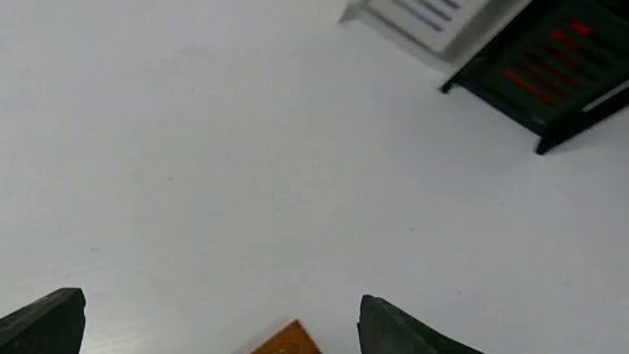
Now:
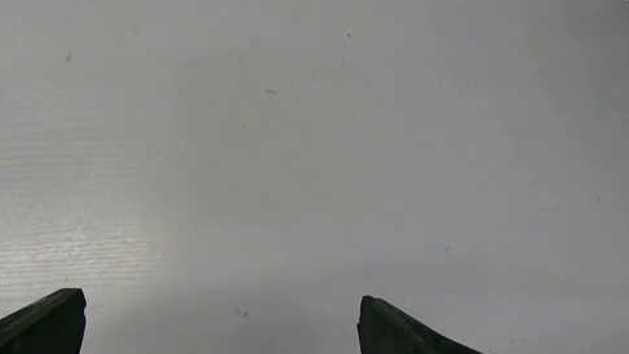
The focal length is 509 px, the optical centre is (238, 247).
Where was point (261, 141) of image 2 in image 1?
[88, 301]
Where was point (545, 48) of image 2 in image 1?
[375, 153]
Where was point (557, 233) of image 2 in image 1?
hidden
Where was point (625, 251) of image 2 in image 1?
[499, 341]
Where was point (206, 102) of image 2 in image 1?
[26, 272]
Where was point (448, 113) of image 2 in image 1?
[284, 235]
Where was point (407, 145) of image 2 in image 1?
[244, 276]
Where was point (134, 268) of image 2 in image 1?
out of view
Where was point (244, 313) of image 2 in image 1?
out of view
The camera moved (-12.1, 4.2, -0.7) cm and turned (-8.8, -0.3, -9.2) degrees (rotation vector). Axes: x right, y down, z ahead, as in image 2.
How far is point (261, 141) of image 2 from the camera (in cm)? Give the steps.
In image 1: (88, 301)
Lens distortion: small
Without the rotation = (88, 301) rotated by (8.8, 0.3, 9.2) degrees = (91, 199)
Parallax in x = 91 - 261 = -170 px
Pixels from centre = 91 - 238 = -147 px
Depth = (focal length * move right - pixels from centre * move ahead) / parallax = (509 * (-12.1) - (-147) * (-0.7)) / (-170) = (-6158.9 - 102.9) / (-170) = -6261.8 / (-170) = 36.8 cm
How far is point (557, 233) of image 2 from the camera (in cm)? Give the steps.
In image 1: hidden, so can't triangulate
Depth: about 40.3 cm
